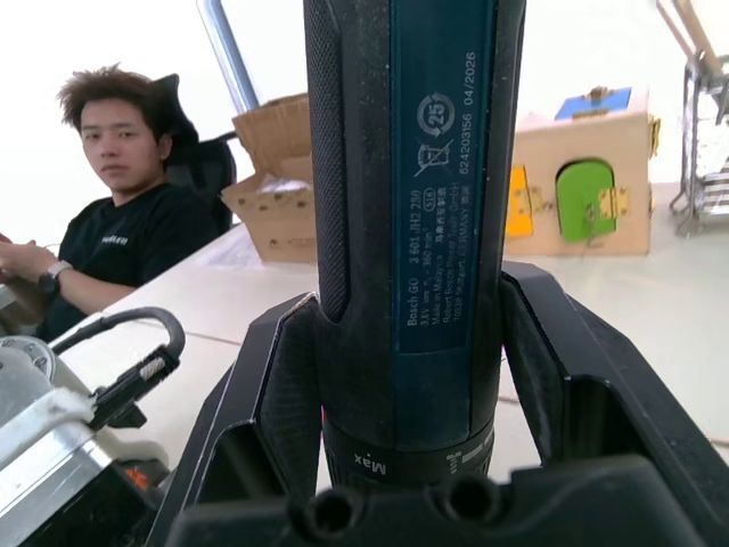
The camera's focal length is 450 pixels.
the seated person @ (x=115, y=229) depth estimate ... 100 cm
range to the spot at pixel (x=358, y=382) ... 8 cm
measured depth of the spot at pixel (x=284, y=466) ... 7 cm
the spot at pixel (x=333, y=177) camera range ... 7 cm
the spot at pixel (x=579, y=325) distance from lens ... 7 cm
